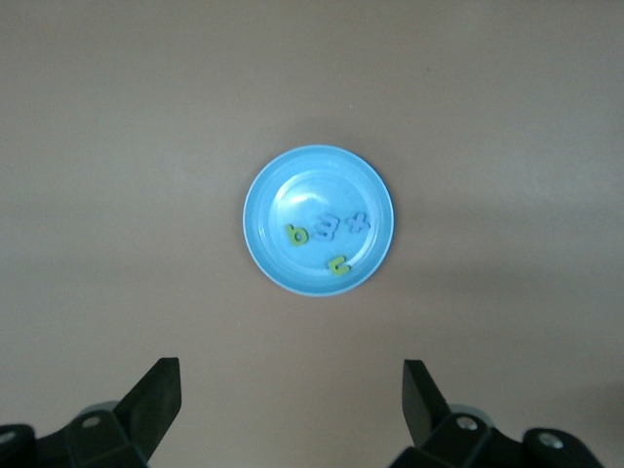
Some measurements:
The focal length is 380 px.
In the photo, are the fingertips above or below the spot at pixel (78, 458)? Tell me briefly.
In the photo, the fingertips are above the spot at pixel (78, 458).
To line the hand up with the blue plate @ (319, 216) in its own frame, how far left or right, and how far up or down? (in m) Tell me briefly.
Move 0.015 meters right and 0.060 meters up.
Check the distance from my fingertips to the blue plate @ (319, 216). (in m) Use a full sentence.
Measured from the fingertips, the blue plate @ (319, 216) is 0.365 meters away.
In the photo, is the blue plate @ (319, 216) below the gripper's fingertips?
No.
